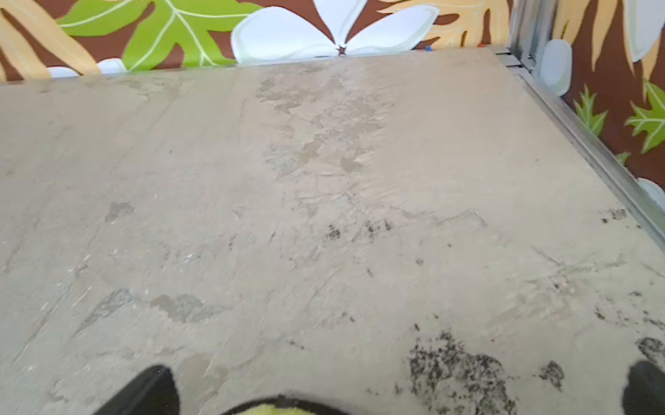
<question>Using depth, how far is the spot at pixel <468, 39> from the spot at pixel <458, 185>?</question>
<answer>26.7 cm</answer>
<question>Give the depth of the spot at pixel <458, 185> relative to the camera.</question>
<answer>32.6 cm</answer>
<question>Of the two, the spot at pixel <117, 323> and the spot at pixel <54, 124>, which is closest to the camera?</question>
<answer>the spot at pixel <117, 323></answer>
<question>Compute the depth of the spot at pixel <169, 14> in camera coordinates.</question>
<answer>46.3 cm</answer>
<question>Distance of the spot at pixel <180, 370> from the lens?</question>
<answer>24.9 cm</answer>
